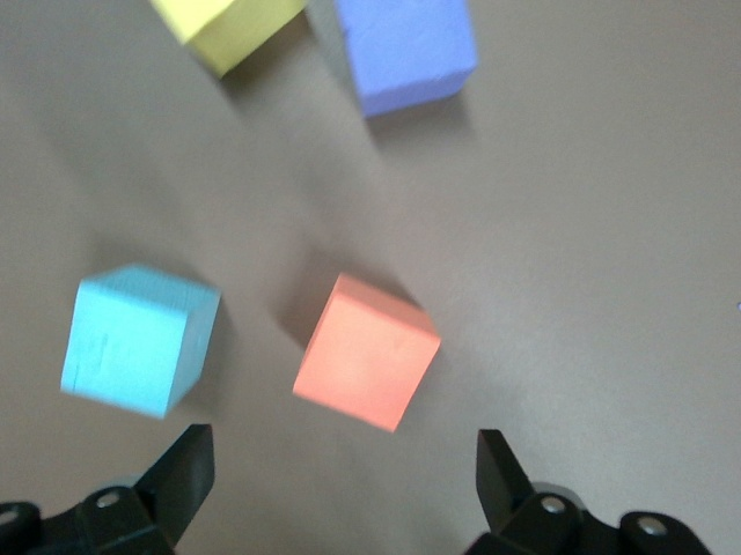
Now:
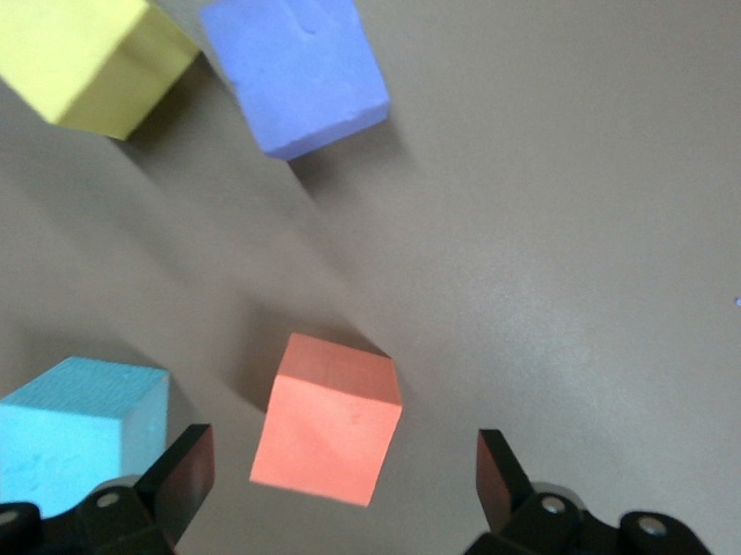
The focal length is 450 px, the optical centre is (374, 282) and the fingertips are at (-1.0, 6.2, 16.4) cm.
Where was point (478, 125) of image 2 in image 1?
[535, 112]
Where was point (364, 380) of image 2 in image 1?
[406, 316]
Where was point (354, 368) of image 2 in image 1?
[398, 306]
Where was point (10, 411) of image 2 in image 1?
[92, 289]
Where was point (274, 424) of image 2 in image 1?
[324, 340]
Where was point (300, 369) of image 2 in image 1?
[352, 296]
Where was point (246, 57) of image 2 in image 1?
[362, 7]
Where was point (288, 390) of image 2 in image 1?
[342, 309]
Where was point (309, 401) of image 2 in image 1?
[359, 322]
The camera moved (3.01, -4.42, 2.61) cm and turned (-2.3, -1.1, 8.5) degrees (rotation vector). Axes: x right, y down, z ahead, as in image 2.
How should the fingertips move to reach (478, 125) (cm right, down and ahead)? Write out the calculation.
In image 1: (535, 112)
Lens distortion: small
Without the rotation = (535, 112) rotated by (2.3, 1.1, -8.5) degrees = (519, 67)
Disparity in y = 67 − 125 = -58 px
Pixels from centre = 67 − 282 = -215 px
Depth = (focal length × move down − pixels from centre × move ahead) ÷ disparity = (450 × (-4.42) − (-215) × 2.61) ÷ (-58) = (-1989 − (-561.15)) ÷ (-58) = -1427.85 ÷ (-58) = 24.6 cm
Right of the camera = (x − centre x) × depth ÷ focal length = (478 − 374) × 24.6 ÷ 450 = 5.7 cm
Down from the camera = (y − centre y) × depth ÷ focal length = (125 − 282) × 24.6 ÷ 450 = -8.6 cm
From the fingertips = (right, down, depth) − fingertips = (5.7, -8.6, 24.6) − (-1.0, 6.2, 16.4) = (6.7, -14.8, 8.2) cm
Would closing now pinch that exact spot? no
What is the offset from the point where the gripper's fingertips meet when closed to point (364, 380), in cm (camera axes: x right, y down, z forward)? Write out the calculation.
In image 1: (406, 316)
Lens distortion: small
Without the rotation = (406, 316) rotated by (2.3, 1.1, -8.5) degrees = (418, 292)
Disparity in y = 292 − 380 = -88 px
Pixels from centre = 292 − 282 = 10 px
Depth = (focal length × move down − pixels from centre × move ahead) ÷ disparity = (450 × (-4.42) − 10 × 2.61) ÷ (-88) = (-1989 − 26.1) ÷ (-88) = -2015.1 ÷ (-88) = 22.9 cm
Right of the camera = (x − centre x) × depth ÷ focal length = (364 − 374) × 22.9 ÷ 450 = -0.5 cm
Down from the camera = (y − centre y) × depth ÷ focal length = (380 − 282) × 22.9 ÷ 450 = 5.0 cm
From the fingertips = (right, down, depth) − fingertips = (-0.5, 5.0, 22.9) − (-1.0, 6.2, 16.4) = (0.5, -1.2, 6.5) cm
Would closing now pinch that exact spot? no
